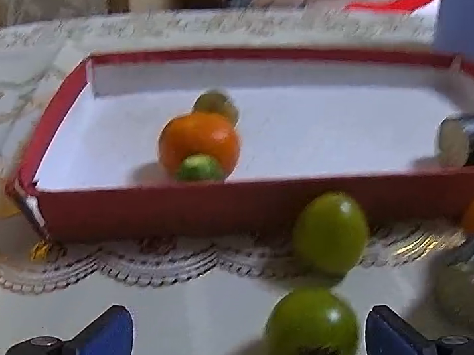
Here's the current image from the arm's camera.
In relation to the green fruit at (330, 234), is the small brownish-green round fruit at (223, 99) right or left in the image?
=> left
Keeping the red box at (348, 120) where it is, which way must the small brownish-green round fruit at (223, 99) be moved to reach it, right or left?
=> right
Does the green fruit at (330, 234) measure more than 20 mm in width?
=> yes
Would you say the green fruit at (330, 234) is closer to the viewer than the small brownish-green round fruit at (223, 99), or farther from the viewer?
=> closer
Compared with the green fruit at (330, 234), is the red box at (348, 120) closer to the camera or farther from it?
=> farther
